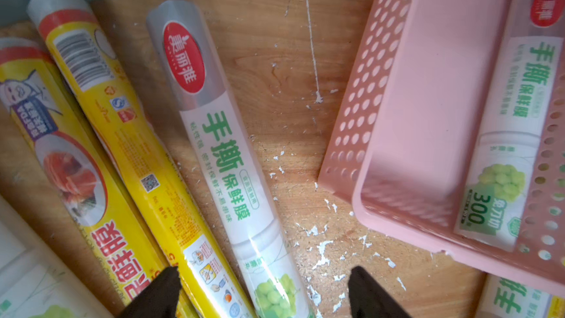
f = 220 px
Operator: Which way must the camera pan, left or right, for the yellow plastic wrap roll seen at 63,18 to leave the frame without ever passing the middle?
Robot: Right.
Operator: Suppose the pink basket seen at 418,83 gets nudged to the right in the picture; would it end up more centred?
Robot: No.
